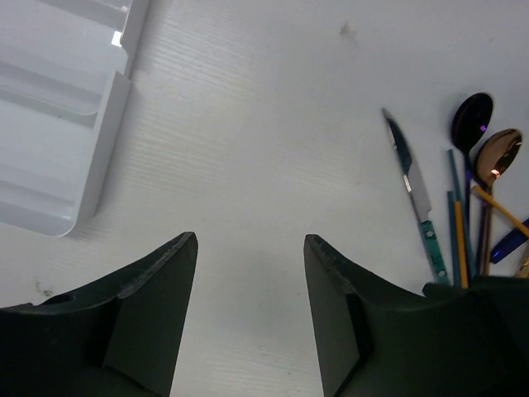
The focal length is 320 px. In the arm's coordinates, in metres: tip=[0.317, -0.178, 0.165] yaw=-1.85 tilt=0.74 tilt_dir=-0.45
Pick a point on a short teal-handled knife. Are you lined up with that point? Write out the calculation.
Short teal-handled knife: at (414, 181)
Going straight down, the gripper lands at: (229, 197)
Offset right in the picture ≈ 0.178 m
Offset up in the picture ≈ 0.015 m
Picture right, in the arm's axes = (cos(yaw), sin(yaw)) = (cos(-1.85), sin(-1.85)) = (-0.276, -0.961)
Picture up, in the arm's axes = (-sin(yaw), cos(yaw)) = (0.961, -0.276)
Move = offset right * picture right + offset up * picture up = 0.178 * (-0.276, -0.961) + 0.015 * (0.961, -0.276) = (-0.035, -0.175) m
Goal = tip + move = (0.317, -0.178) + (-0.035, -0.175) = (0.282, -0.353) m
Distance to move = sqrt((-0.035)^2 + (-0.175)^2) = 0.178 m
Lined up (within 0.02 m)? 0.178 >= 0.02, so no
